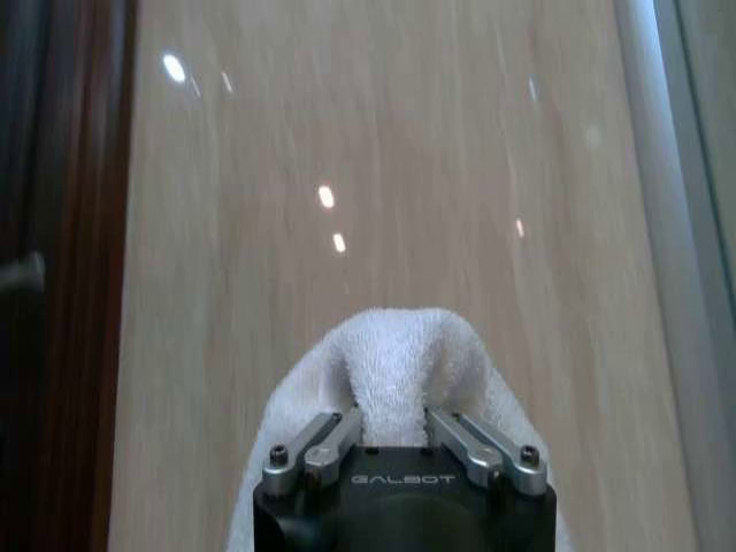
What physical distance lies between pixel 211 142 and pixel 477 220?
271mm

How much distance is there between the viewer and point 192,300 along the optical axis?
0.342 m

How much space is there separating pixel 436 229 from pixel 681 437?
0.266 meters

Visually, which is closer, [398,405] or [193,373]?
[398,405]

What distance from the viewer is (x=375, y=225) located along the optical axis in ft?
1.215

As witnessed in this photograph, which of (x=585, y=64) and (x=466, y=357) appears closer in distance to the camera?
(x=466, y=357)

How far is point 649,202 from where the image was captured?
0.374 meters

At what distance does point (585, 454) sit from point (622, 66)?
0.313 meters

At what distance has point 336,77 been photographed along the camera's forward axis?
0.392 metres

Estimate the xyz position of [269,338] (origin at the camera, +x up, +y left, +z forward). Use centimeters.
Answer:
(-4.1, 9.6, 34.9)

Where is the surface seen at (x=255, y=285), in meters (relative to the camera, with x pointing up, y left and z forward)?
(-0.004, 0.110, 0.353)

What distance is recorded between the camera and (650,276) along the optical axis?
36.6 centimetres

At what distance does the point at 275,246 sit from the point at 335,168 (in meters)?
0.084

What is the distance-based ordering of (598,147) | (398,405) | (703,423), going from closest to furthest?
(398,405), (703,423), (598,147)

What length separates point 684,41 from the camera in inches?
14.27

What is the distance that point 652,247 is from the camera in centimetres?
36.9

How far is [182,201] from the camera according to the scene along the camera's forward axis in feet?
1.161

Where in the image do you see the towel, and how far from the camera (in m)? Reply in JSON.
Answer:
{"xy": [397, 368], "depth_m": 0.177}
